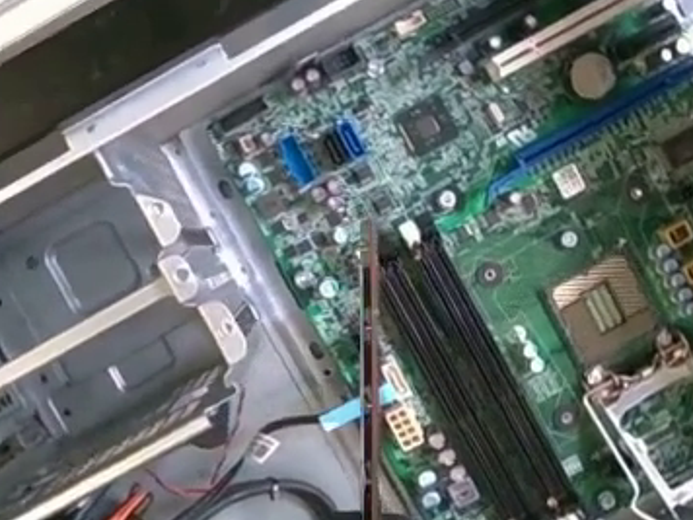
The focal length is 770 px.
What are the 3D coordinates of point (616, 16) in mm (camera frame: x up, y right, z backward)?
(106, 118, -347)

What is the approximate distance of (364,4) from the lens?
0.312 m

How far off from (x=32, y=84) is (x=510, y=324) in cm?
23.6

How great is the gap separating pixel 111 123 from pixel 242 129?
0.154 metres

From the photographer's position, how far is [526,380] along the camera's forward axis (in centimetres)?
35.2

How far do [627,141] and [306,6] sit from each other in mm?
211

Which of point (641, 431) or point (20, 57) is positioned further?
point (641, 431)

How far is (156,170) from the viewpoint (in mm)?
279

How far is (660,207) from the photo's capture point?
354mm

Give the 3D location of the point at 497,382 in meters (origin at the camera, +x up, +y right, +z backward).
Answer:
(-0.055, 0.067, -0.346)

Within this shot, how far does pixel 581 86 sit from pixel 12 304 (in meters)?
0.275

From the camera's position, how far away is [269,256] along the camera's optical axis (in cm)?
35.0

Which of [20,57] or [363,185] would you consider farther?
[363,185]

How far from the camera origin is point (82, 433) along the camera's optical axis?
1.140ft

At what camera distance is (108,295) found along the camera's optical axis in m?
0.353

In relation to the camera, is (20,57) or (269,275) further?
(269,275)

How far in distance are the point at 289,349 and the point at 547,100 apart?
0.162 meters

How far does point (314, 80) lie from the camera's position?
1.099 ft

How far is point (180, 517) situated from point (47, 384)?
0.298 ft

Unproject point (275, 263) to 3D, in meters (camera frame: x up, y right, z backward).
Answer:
(-0.002, -0.032, -0.349)

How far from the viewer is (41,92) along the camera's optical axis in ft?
0.602
